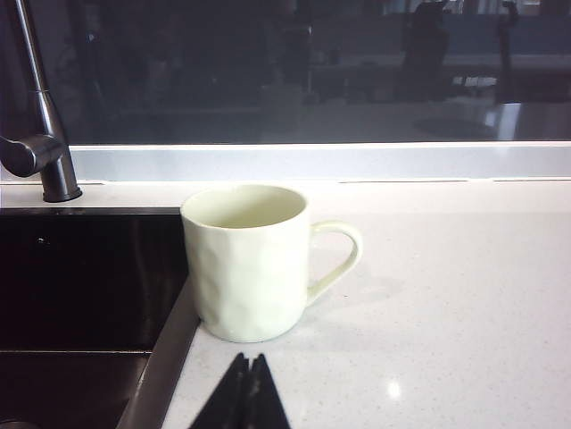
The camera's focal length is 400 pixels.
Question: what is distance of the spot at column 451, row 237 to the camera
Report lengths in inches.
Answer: 17.0 inches

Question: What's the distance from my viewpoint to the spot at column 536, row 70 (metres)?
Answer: 0.573 metres

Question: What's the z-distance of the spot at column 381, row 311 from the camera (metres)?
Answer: 0.313 metres

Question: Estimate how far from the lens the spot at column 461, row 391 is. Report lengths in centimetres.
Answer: 24.1 centimetres

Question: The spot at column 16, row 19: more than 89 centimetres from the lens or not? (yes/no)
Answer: no

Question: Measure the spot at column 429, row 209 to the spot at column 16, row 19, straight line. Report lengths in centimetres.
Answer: 54.8 centimetres

